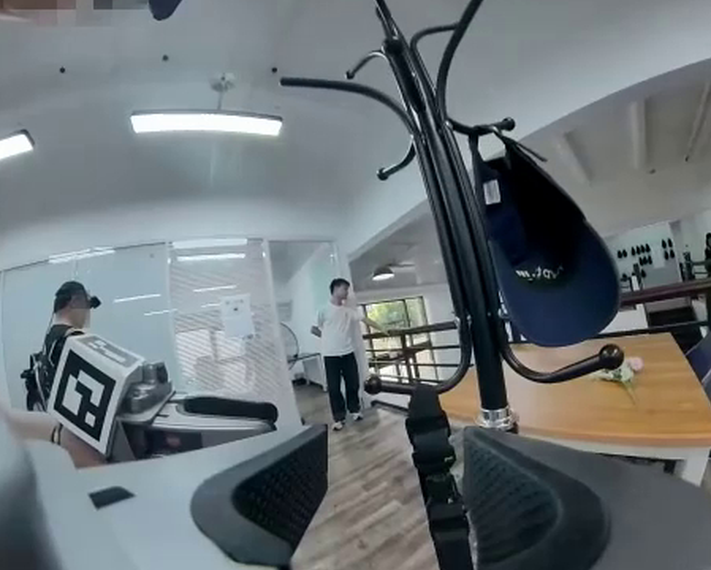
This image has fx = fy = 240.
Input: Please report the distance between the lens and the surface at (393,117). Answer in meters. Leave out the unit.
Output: 2.37
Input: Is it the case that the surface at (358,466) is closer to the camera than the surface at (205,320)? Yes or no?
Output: Yes.
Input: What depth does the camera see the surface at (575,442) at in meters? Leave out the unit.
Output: 0.35
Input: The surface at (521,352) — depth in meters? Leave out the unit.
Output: 1.15
